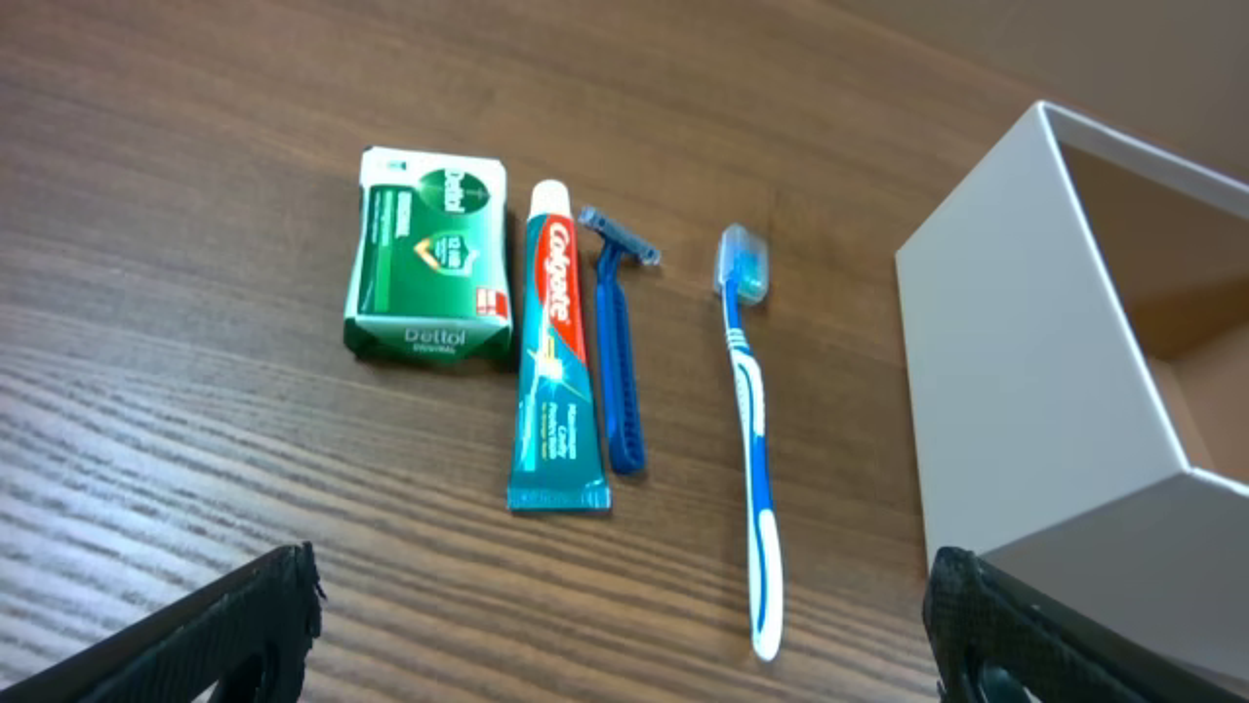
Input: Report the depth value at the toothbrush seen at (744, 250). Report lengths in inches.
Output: Around 11.8 inches.
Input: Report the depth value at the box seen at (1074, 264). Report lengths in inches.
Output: Around 8.5 inches.
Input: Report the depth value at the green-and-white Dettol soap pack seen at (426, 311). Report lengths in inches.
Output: Around 8.4 inches.
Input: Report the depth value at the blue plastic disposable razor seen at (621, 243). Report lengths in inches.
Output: Around 11.0 inches.
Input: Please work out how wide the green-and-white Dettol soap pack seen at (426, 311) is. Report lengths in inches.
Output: Close to 2.0 inches.
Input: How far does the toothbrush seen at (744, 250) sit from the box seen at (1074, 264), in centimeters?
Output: Estimated: 13.0 centimeters.
